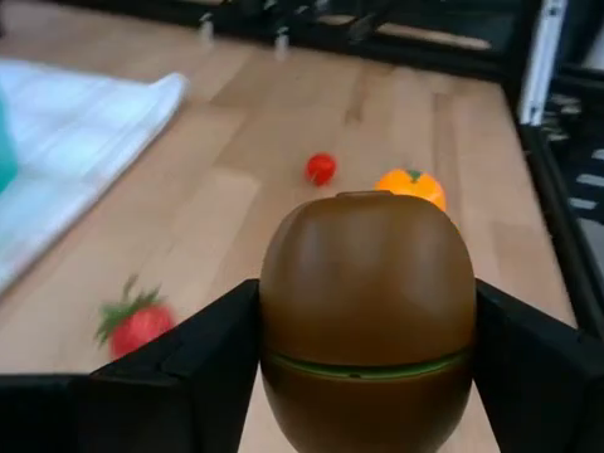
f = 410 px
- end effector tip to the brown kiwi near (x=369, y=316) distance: 1.3 inches
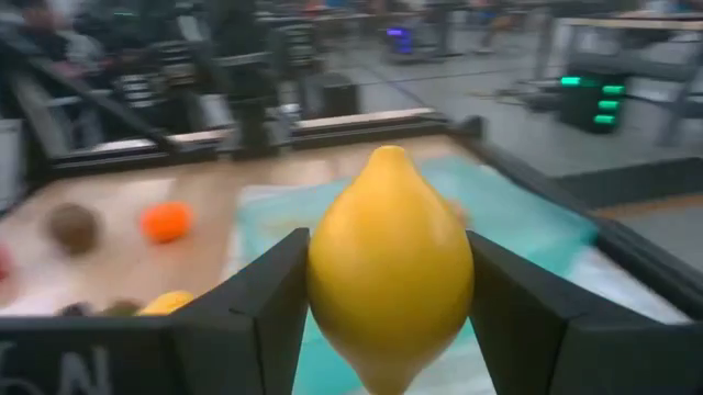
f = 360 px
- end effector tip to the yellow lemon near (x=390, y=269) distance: 1.2 inches
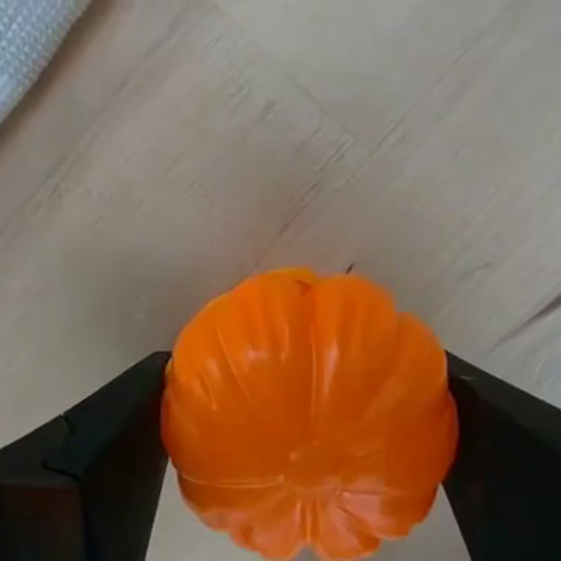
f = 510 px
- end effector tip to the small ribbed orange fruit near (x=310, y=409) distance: 1.5 inches
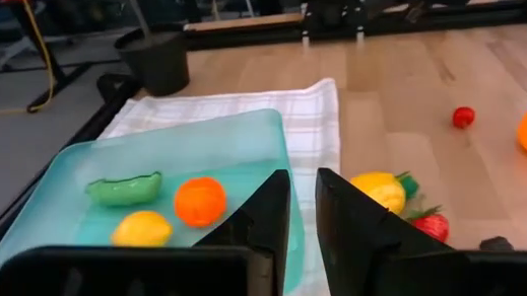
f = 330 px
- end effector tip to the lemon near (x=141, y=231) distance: 9.5 inches
